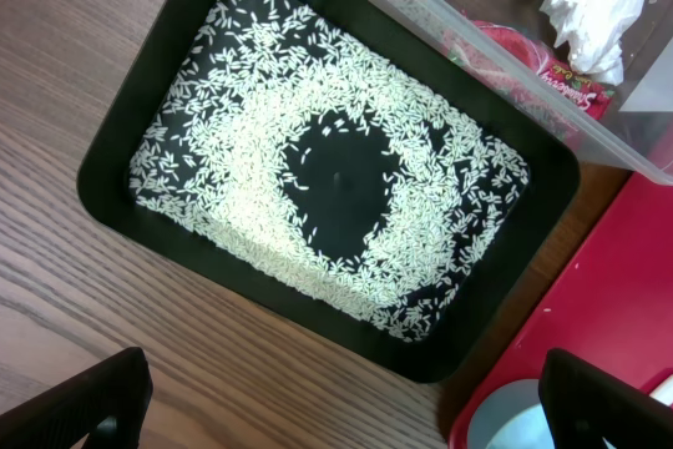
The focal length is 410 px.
(1) what in-plane offset gets the end effector aligned with the white tissue in the wrist cam view
Roughly is fine.
Solution: Right by 150 millimeters, up by 76 millimeters
(2) What is the remaining forward travel for the fingers to reach the white tissue? Roughly is fine.
Solution: 207 millimeters
